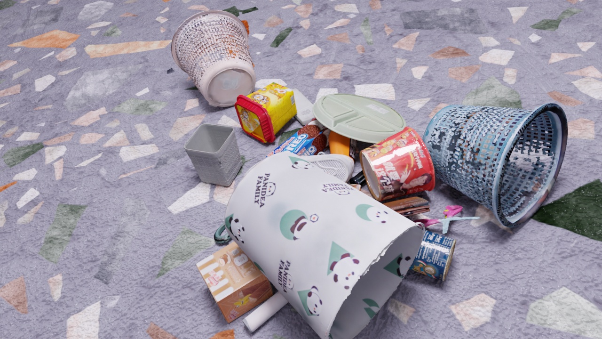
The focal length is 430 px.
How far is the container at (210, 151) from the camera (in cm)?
98.0
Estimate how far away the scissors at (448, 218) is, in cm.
80.0
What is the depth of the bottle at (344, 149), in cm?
96.3
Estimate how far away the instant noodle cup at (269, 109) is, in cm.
107.3
